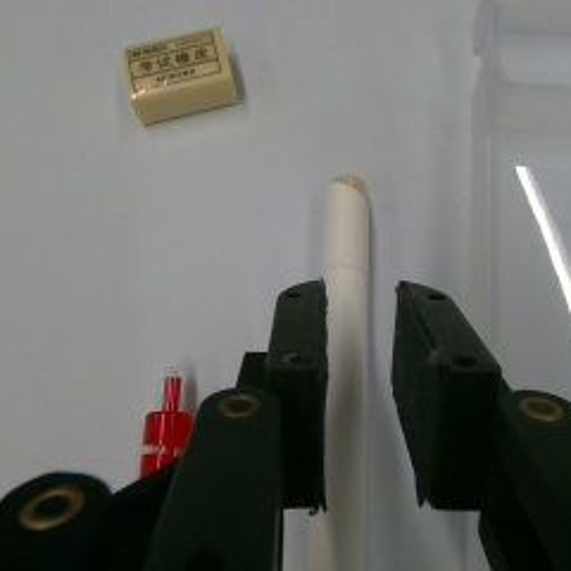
**Question:** If I flick the eraser sideways toward whichever left-or-right border of the image is closest, does it go left or right?
**Answer:** Left.

**Question:** If the eraser were shoved to the right across the picture, would it head toward the edge or the middle?
**Answer:** The middle.

